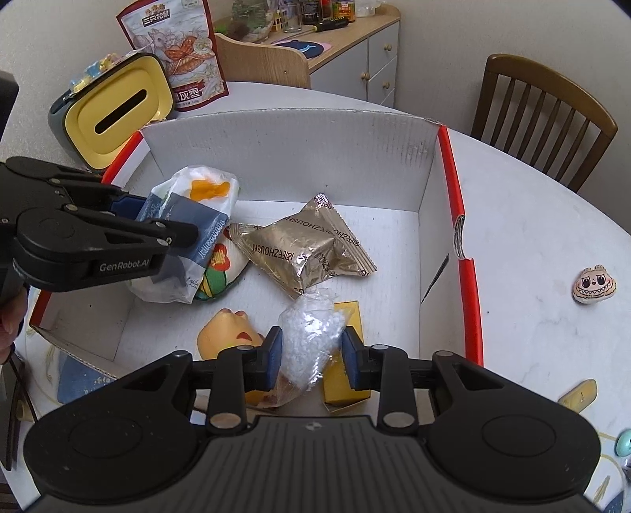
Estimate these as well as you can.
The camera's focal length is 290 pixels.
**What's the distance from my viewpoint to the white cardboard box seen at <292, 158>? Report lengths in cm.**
I'd estimate 26cm.

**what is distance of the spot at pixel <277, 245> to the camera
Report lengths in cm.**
It's about 23cm away.

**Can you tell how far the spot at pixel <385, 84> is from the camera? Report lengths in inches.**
About 31in from the camera.

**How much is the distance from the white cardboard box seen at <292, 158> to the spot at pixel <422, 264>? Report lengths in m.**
My estimate is 0.15m.

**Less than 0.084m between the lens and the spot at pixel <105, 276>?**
no

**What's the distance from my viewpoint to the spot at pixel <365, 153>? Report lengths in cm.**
I'd estimate 24cm.

